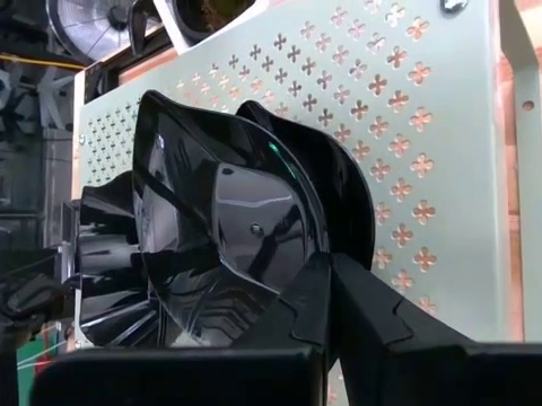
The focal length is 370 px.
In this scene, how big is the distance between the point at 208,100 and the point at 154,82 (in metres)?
0.061

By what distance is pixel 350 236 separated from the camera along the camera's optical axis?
11.7 centimetres

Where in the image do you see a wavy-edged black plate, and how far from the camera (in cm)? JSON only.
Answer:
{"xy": [229, 244], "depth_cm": 13.3}

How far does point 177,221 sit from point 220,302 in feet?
0.115

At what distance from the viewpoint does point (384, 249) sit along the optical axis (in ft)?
0.425

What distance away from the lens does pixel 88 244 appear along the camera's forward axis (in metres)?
0.220

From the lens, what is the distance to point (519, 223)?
0.224 m

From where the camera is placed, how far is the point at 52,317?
54.8 centimetres

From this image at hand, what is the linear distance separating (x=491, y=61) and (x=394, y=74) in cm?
3.2

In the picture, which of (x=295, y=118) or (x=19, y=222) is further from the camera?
(x=19, y=222)

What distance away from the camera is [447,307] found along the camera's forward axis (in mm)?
113

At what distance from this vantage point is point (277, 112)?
0.168 meters

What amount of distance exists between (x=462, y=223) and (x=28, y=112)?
3151 millimetres

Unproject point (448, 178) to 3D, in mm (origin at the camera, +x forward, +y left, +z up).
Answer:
(114, -58, 8)

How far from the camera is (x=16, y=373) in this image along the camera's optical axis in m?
0.893

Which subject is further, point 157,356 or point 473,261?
point 473,261

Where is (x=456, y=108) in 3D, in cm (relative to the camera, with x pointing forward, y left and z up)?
(11.3, -6.0, 3.0)

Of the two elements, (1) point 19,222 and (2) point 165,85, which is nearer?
(2) point 165,85
